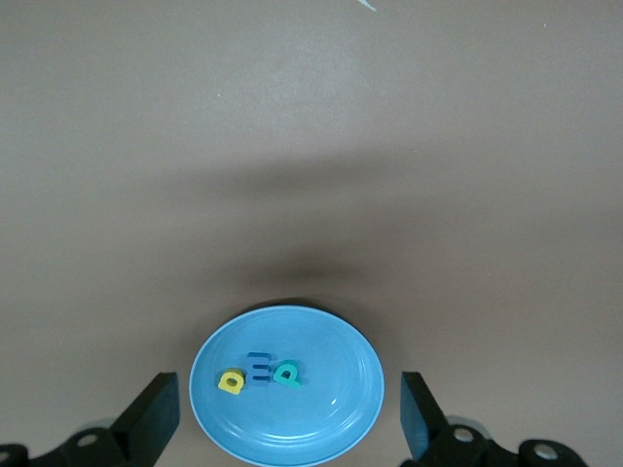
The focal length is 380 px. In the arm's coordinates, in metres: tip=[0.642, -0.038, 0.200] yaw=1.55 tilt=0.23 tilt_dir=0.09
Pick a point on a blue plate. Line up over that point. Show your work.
Blue plate: pixel (311, 428)
Where the gripper would land: (297, 235)
Gap right in the picture ~ 0.009 m
Gap up in the picture ~ -0.221 m
Picture right, in the arm's axes = (cos(yaw), sin(yaw)) = (cos(1.55), sin(1.55)) = (0.021, 1.000)
Picture up, in the arm's axes = (-sin(yaw), cos(yaw)) = (-1.000, 0.021)
Move = gap right * picture right + gap up * picture up = 0.009 * (0.021, 1.000) + (-0.221) * (-1.000, 0.021) = (0.221, 0.004) m
Goal = tip + move = (0.642, -0.038) + (0.221, 0.004) = (0.863, -0.034) m
Distance to move = sqrt(0.221**2 + 0.004**2) = 0.221 m
Lined up before moving (within 0.02 m)? 0.221 >= 0.02, so no
